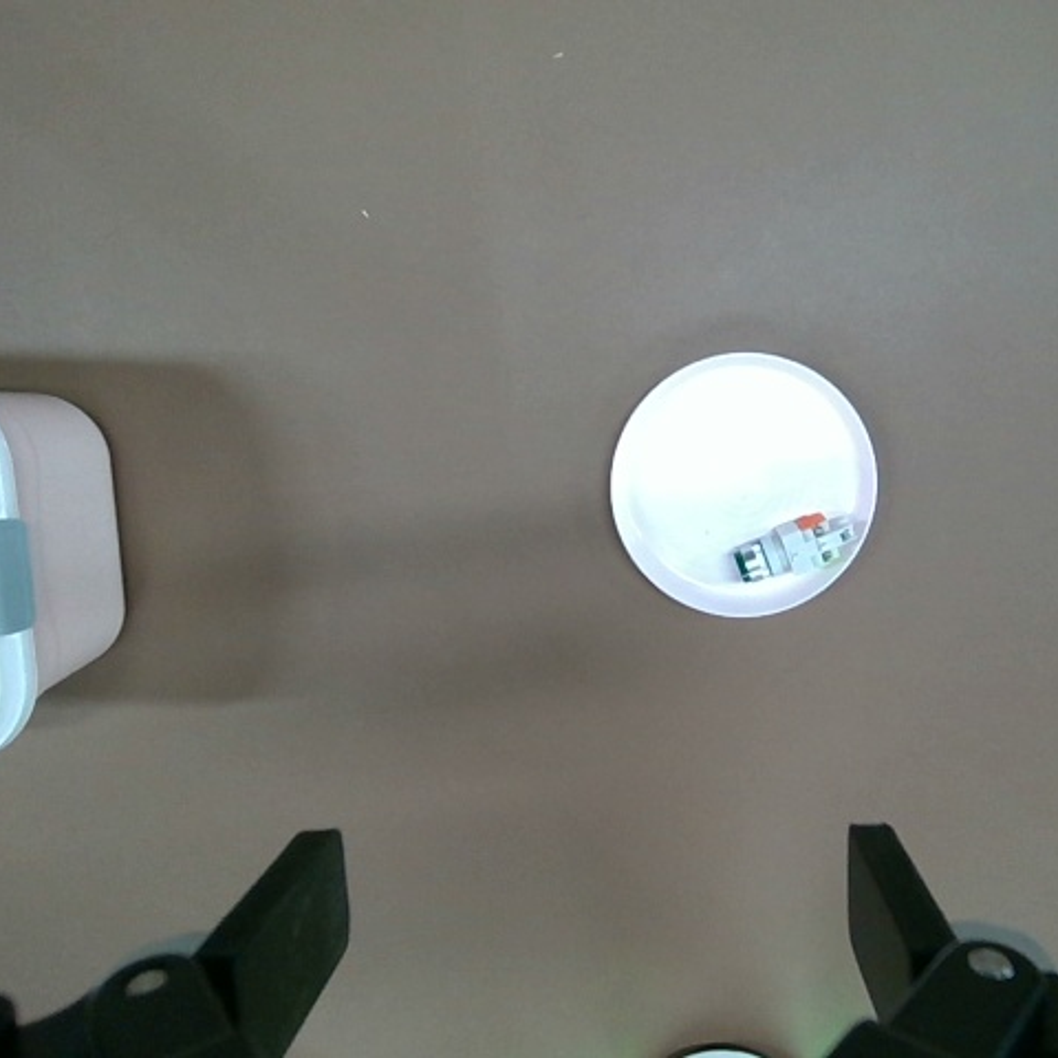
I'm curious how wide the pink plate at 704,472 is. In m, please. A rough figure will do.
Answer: 0.19 meters
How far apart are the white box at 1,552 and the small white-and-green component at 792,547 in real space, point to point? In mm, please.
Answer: 471 millimeters
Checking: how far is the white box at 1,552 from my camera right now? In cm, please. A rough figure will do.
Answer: 46 centimeters
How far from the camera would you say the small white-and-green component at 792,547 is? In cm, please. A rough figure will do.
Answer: 59 centimeters
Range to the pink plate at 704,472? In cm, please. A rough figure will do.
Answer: 60 centimeters
